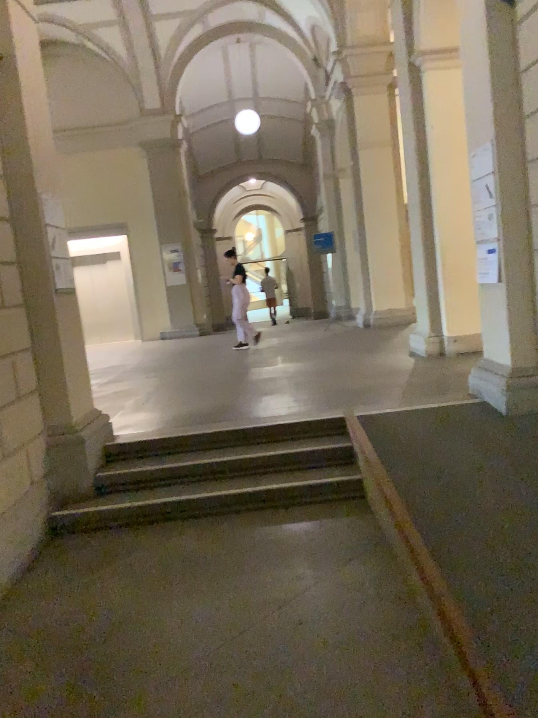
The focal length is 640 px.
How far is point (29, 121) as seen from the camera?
4302 mm

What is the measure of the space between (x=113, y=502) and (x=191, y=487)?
0.52 m

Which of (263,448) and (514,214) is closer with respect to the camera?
(514,214)

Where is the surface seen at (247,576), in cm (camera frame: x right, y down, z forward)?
(-11, 110, 321)

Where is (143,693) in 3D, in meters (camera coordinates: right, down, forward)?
(-0.47, 1.25, 2.39)

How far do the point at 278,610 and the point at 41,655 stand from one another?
103 cm

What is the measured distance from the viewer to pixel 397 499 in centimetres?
319

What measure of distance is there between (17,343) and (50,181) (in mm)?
1280

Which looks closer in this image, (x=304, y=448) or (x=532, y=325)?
(x=532, y=325)

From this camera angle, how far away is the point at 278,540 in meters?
3.59

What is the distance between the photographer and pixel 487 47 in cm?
409

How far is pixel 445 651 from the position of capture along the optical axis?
2.32 metres

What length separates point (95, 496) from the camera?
14.5 feet

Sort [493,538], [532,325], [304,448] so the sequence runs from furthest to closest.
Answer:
1. [304,448]
2. [532,325]
3. [493,538]

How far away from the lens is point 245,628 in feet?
9.01

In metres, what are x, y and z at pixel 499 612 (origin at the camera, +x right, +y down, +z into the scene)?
(0.84, 0.92, 2.31)

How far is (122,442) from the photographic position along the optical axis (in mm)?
4846

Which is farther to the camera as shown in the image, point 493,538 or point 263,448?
point 263,448

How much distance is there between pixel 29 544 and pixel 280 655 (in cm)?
187

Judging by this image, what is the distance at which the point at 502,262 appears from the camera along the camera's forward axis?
4.31m

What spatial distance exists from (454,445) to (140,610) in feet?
6.77

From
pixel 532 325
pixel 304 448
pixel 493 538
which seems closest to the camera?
pixel 493 538

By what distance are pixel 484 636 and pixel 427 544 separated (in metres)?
0.65
